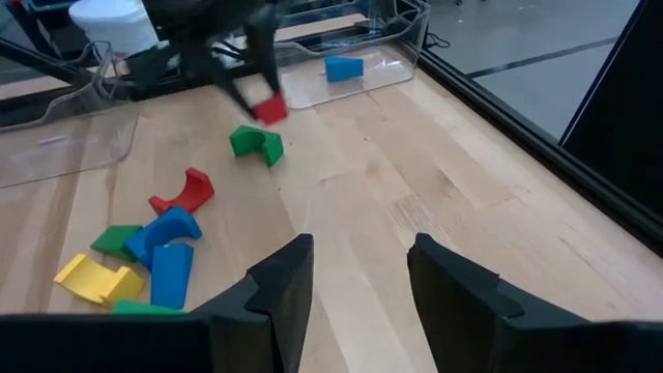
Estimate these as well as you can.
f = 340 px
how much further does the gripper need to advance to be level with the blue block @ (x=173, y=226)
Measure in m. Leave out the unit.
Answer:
0.201
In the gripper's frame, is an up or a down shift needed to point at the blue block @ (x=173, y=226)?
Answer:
down
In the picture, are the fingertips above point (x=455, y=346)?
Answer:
Yes
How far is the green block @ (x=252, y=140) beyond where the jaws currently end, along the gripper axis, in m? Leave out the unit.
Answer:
0.331
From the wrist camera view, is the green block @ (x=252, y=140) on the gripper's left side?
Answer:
Yes
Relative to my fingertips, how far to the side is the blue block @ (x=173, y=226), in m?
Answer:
left by 0.170
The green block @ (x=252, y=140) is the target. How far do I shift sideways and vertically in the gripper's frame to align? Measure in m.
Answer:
left by 0.117, then down by 0.040
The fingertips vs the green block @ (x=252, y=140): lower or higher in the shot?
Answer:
Lower
